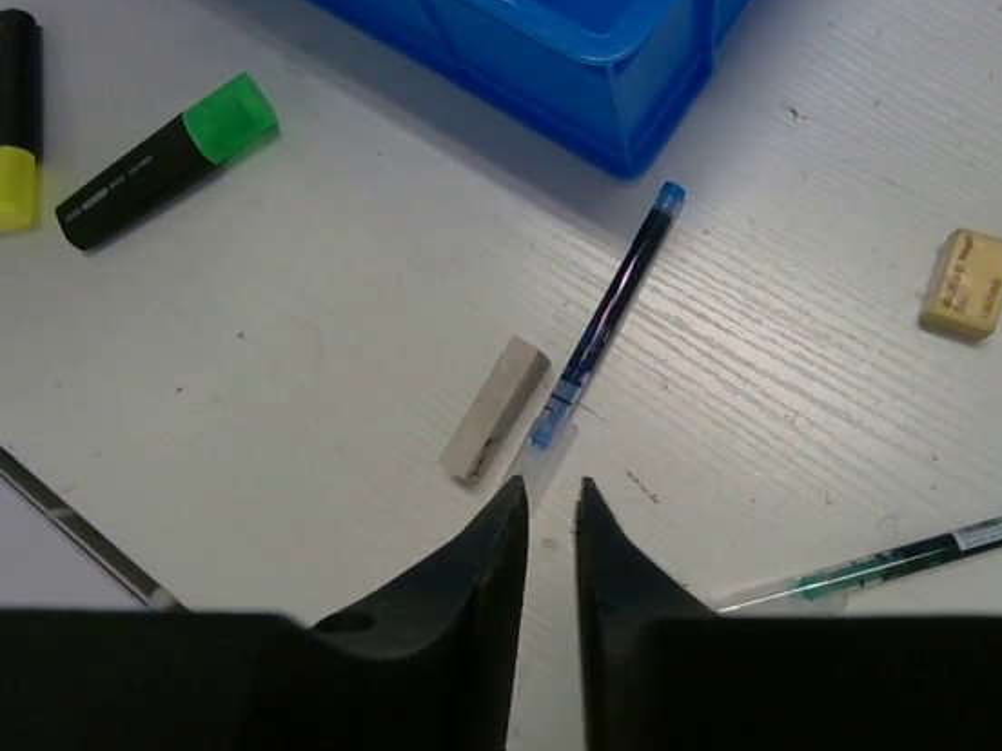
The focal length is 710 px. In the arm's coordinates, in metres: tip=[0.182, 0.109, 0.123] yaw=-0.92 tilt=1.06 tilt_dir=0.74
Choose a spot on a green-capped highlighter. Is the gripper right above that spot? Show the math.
Green-capped highlighter: at (231, 120)
Going straight down, the gripper lands at: (616, 508)
Error right in the picture ≈ -0.159 m
Error up in the picture ≈ 0.160 m
Picture right, in the arm's axes = (cos(yaw), sin(yaw)) = (cos(-0.92), sin(-0.92)) = (0.606, -0.796)
Picture up, in the arm's axes = (-sin(yaw), cos(yaw)) = (0.796, 0.606)
Move = error right × picture right + error up × picture up = -0.159 × (0.606, -0.796) + 0.160 × (0.796, 0.606) = (0.031, 0.224) m
New position = tip + move = (0.182, 0.109) + (0.031, 0.224) = (0.213, 0.333) m
Distance to move = √(0.031² + 0.224²) = 0.226 m
Lined up (within 0.02 m)? 0.226 ≥ 0.02, so no
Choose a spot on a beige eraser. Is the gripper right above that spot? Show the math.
Beige eraser: at (505, 392)
Going straight down, the gripper lands at: (616, 508)
Error right in the picture ≈ -0.038 m
Error up in the picture ≈ 0.040 m
Picture right, in the arm's axes = (cos(yaw), sin(yaw)) = (cos(-0.92), sin(-0.92)) = (0.606, -0.796)
Picture up, in the arm's axes = (-sin(yaw), cos(yaw)) = (0.796, 0.606)
Move = error right × picture right + error up × picture up = -0.038 × (0.606, -0.796) + 0.040 × (0.796, 0.606) = (0.009, 0.054) m
New position = tip + move = (0.182, 0.109) + (0.009, 0.054) = (0.191, 0.163) m
Distance to move = √(0.009² + 0.054²) = 0.055 m
Lined up (within 0.02 m)? 0.055 ≥ 0.02, so no
